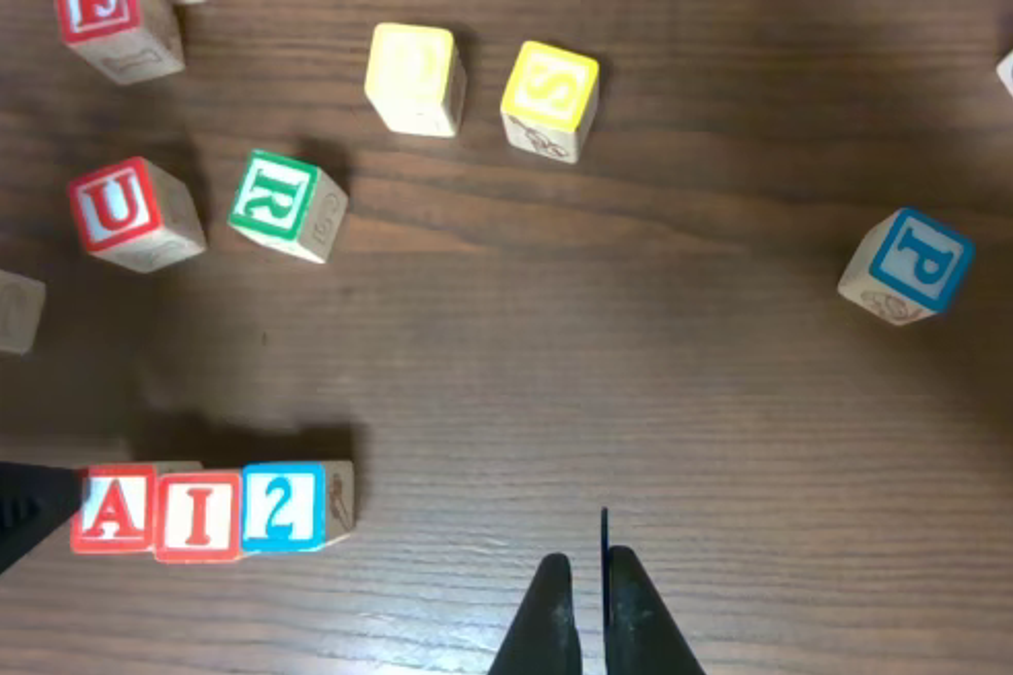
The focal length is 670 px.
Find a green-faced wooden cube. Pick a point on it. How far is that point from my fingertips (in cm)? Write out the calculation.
Where the fingertips would meet: pixel (572, 612), depth ≈ 9.5 cm
Green-faced wooden cube: pixel (289, 204), depth ≈ 24.3 cm
Forward = object depth - fingertip depth = 24.3 - 9.5 = 14.8 cm
Right of the fingertips ≈ -10.4 cm
Down from the fingertips ≈ -9.4 cm
Straight-line distance = sqrt(forward^2 + right^2 + down^2) = sqrt(14.8^2 + (-10.4)^2 + (-9.4)^2) = 20.4 cm
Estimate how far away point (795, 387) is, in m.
0.262
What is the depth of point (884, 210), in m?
0.269
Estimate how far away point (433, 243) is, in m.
0.271
